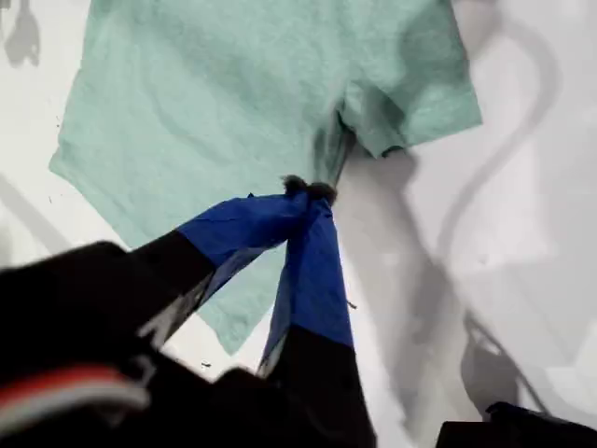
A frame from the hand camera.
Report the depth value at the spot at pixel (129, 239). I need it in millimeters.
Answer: 414mm
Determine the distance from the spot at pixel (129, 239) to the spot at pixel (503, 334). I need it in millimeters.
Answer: 311mm
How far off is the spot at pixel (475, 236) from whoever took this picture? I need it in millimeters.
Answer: 282mm
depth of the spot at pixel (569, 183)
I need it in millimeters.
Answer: 256mm
